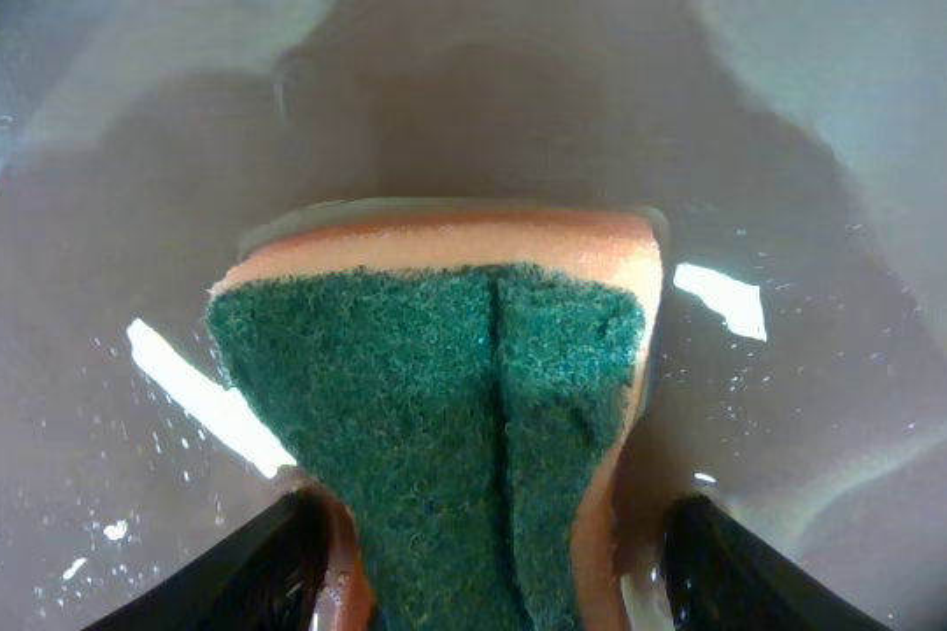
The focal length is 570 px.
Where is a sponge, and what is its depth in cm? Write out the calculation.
Location: (430, 333)
Edge pixels: (258, 416), (633, 416)
Apparent span = 633 - 258 = 375 px
Physical span ≈ 4.7 cm
Depth = focal length × physical span / apparent span = 570 × 4.7 / 375 = 7.1 cm
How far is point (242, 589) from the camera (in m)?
0.07
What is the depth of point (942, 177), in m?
0.08
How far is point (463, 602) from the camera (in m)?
0.07
